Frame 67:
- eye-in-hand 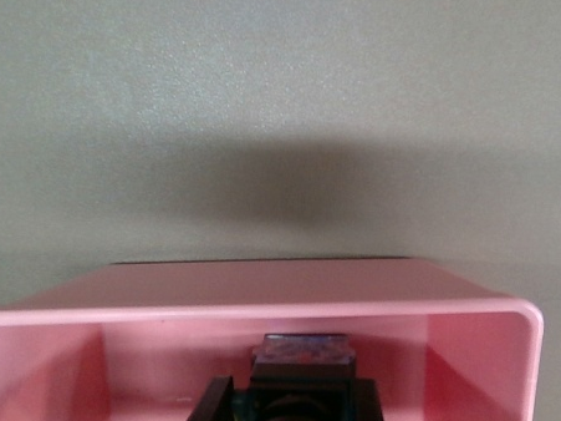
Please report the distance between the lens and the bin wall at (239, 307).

117 millimeters

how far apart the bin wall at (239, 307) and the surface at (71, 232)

96 millimeters

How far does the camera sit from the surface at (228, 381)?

153 millimeters

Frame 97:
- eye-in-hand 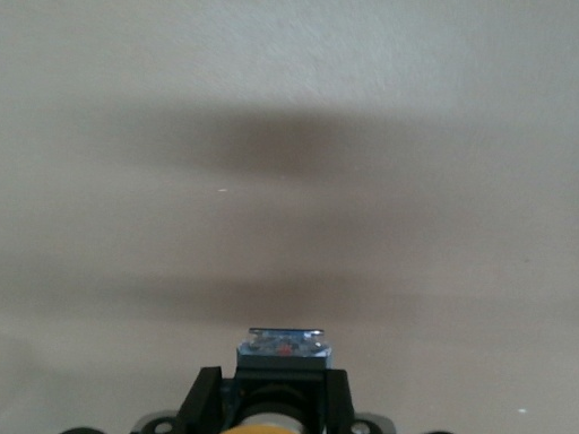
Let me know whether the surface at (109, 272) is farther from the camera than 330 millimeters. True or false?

False

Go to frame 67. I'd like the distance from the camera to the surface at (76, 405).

166 millimeters

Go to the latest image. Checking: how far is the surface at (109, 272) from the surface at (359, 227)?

144 millimeters

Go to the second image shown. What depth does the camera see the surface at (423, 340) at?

256 millimeters

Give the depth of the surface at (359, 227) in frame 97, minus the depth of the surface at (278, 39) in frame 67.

66 millimeters

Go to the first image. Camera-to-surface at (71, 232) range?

184 millimeters

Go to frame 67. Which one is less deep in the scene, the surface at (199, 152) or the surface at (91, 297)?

The surface at (91, 297)

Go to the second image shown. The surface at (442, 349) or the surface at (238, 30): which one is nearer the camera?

The surface at (238, 30)

